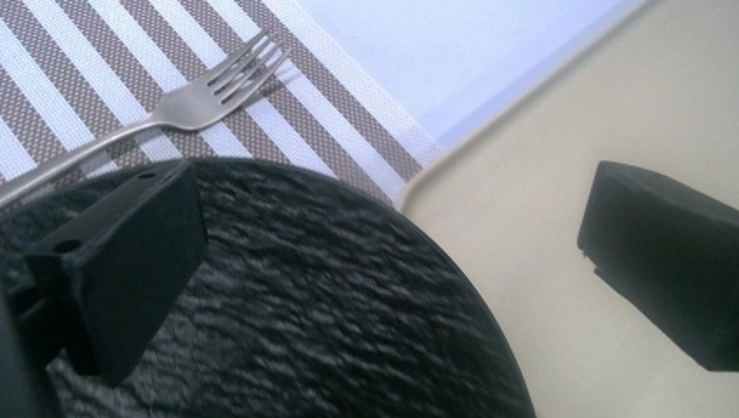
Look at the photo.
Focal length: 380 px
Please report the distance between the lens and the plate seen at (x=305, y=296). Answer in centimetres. 13.5 centimetres or so.
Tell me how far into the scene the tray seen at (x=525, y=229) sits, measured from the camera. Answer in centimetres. Roughly 16.9 centimetres from the viewpoint.
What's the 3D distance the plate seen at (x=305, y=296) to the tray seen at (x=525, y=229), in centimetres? Best guess: 10.1 centimetres.
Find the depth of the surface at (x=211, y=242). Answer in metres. Roughly 0.135 metres.
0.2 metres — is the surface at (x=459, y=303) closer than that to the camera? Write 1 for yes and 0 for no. 1
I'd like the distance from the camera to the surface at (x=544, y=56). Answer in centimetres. I'd say 21.1 centimetres.
